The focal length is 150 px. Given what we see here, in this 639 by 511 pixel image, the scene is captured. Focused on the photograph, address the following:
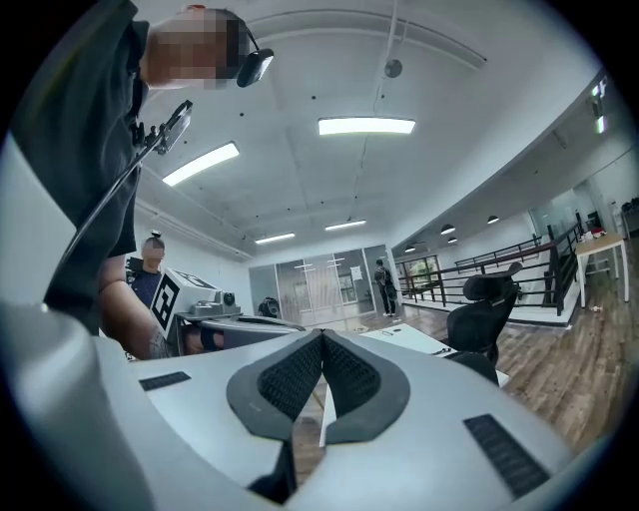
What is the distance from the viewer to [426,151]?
8.237ft

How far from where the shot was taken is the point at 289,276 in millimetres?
5228

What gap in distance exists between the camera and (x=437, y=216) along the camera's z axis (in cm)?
277.3

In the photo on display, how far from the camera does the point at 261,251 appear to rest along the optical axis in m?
5.39

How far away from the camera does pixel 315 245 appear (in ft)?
17.72

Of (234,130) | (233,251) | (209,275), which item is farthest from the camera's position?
(233,251)

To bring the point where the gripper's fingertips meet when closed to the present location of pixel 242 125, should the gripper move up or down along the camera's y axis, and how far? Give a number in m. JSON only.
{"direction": "up", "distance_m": 2.064}

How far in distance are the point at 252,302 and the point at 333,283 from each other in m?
3.06

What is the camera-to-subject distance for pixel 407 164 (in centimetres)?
306.9

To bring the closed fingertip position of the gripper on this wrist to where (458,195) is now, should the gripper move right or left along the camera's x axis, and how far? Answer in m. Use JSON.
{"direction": "right", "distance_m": 2.461}

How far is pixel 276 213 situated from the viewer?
4.49 m

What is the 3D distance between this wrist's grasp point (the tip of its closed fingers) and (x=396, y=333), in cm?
107.1

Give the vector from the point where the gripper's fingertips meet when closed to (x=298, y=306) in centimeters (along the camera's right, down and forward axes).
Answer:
(-87.7, 172.0, 491.7)

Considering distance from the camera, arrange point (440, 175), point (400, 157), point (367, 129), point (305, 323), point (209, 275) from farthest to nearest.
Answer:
point (305, 323) > point (209, 275) > point (400, 157) > point (440, 175) > point (367, 129)

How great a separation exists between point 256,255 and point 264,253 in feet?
1.10

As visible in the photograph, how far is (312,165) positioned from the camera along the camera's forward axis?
2.95 metres

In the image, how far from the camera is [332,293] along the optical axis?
16.709 feet

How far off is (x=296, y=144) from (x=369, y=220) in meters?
3.93

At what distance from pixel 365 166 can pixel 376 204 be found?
2.04 metres

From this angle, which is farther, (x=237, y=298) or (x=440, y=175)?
(x=237, y=298)

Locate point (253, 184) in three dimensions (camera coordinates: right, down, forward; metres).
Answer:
(-1.623, -1.654, 3.095)

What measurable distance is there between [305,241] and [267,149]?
11.300ft

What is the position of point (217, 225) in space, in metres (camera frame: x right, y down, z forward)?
(-3.088, -0.894, 3.799)

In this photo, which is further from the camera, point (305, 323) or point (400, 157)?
point (305, 323)

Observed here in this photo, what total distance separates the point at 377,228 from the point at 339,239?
151.5 centimetres

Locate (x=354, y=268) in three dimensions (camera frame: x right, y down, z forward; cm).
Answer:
(110.4, 46.5, 522.1)

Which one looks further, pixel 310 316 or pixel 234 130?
pixel 310 316
